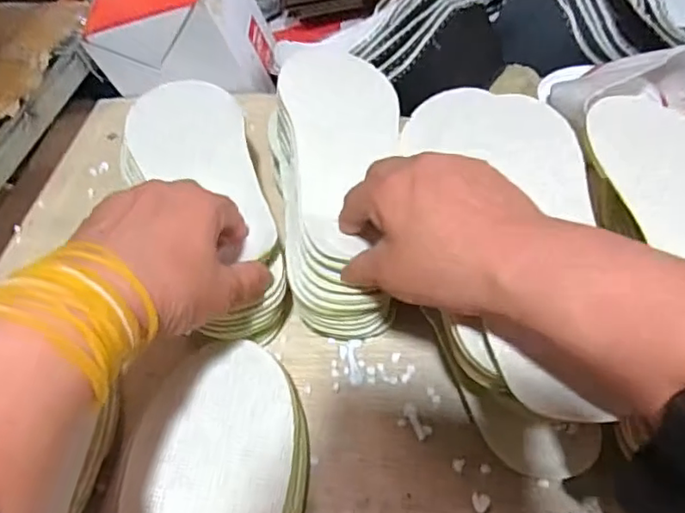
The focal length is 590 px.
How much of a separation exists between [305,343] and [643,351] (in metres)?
0.23

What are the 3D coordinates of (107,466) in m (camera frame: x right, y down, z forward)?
(-0.133, 0.119, 0.331)

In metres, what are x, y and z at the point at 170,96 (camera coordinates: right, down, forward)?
(-0.134, -0.125, 0.458)

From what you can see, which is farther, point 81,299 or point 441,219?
point 441,219

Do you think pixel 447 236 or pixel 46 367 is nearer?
pixel 46 367

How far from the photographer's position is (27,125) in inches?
18.77

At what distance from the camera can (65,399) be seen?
0.628 feet

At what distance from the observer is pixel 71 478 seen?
294 mm

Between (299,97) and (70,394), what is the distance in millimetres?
292

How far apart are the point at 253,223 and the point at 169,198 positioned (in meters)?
0.10

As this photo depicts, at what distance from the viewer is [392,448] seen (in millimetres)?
330

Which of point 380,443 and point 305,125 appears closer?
point 380,443

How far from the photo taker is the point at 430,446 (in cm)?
32.9

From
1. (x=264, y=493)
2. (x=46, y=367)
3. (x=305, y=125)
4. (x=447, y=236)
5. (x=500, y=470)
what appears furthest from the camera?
(x=305, y=125)

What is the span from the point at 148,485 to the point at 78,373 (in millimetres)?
125

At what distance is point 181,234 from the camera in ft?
0.83

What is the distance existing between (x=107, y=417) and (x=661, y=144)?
38.3 cm

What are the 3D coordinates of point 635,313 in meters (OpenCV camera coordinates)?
(0.096, 0.019, 0.192)

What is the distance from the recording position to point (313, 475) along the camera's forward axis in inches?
12.74

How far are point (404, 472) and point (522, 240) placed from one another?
16.0 centimetres

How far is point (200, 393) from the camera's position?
331mm

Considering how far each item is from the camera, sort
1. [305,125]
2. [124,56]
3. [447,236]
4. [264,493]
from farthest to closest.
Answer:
[124,56], [305,125], [264,493], [447,236]

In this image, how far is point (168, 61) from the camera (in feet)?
1.85
